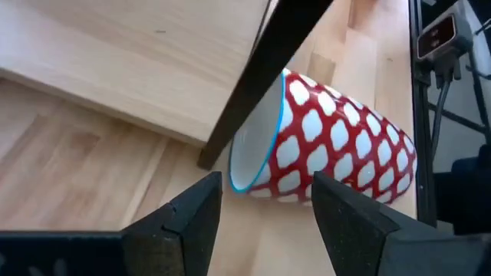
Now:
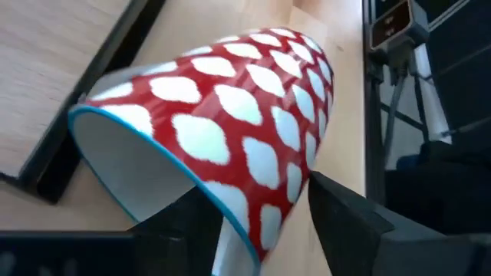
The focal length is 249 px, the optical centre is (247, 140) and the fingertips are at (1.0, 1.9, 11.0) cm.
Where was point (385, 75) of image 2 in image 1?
[432, 79]
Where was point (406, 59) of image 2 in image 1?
[451, 66]
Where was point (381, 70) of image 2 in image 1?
[428, 75]
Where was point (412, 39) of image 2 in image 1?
[456, 48]
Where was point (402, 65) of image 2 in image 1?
[447, 71]
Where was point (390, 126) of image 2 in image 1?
[437, 124]
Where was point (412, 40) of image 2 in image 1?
[456, 49]
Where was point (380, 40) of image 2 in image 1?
[426, 51]
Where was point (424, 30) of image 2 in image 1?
[467, 40]
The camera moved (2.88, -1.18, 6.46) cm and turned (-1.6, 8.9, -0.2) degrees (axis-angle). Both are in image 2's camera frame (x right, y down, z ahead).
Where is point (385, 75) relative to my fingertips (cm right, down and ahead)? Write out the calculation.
Match in image 1: (432, 79)
Lens distortion: small
Without the rotation = (432, 79) rotated by (1.6, -8.9, 0.2) degrees = (379, 78)
Shift in x = 379 − 385 = -6 px, too small to triangulate
Estimated depth ≈ 24.9 cm
Right of the camera ≈ 14.0 cm
Down from the camera ≈ -6.5 cm
From the fingertips = (right, down, depth) − fingertips = (14.0, -6.5, 24.9) − (1.0, 1.9, 11.0) = (13.0, -8.4, 13.9) cm
Would closing now pinch that exact spot? no
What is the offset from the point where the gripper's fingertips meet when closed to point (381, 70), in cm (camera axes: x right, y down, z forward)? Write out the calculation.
Match in image 1: (428, 75)
Lens distortion: small
Without the rotation = (428, 75) rotated by (1.6, -8.9, 0.2) degrees = (376, 74)
Shift in x = 376 − 381 = -5 px, too small to triangulate
Estimated depth ≈ 25.7 cm
Right of the camera ≈ 14.0 cm
Down from the camera ≈ -7.2 cm
From the fingertips = (right, down, depth) − fingertips = (14.0, -7.2, 25.7) − (1.0, 1.9, 11.0) = (13.0, -9.1, 14.7) cm
Would closing now pinch that exact spot? no
